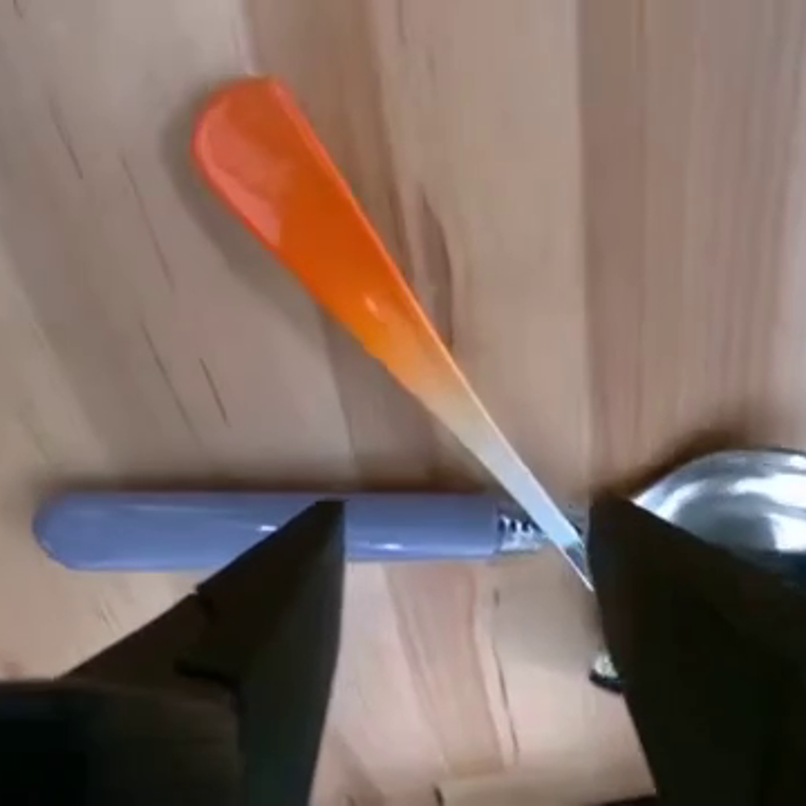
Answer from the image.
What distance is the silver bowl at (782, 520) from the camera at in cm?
About 15.0 centimeters
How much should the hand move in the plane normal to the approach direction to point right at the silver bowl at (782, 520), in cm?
6.9 centimeters right and 2.0 centimeters down
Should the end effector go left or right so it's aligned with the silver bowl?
Right
